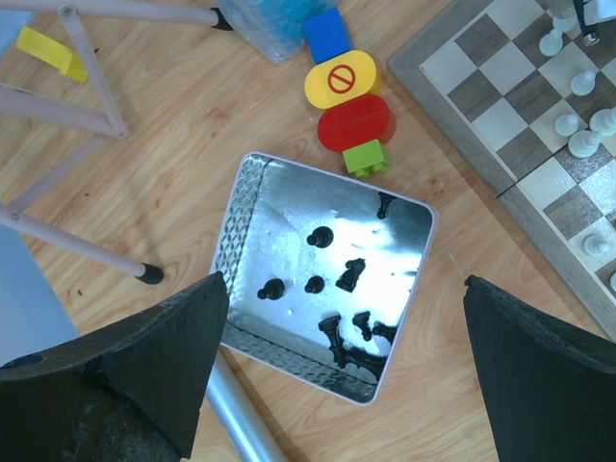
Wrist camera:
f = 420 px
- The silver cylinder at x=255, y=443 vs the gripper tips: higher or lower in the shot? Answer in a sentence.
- In the shot, the silver cylinder at x=255, y=443 appears lower than the gripper tips.
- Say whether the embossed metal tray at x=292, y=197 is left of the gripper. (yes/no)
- yes
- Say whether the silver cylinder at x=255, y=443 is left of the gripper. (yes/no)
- yes
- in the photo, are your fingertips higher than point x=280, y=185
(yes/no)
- No.
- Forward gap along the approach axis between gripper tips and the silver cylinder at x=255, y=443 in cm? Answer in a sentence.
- Along the tool axis, the silver cylinder at x=255, y=443 sits beyond the tool tip by 1cm.
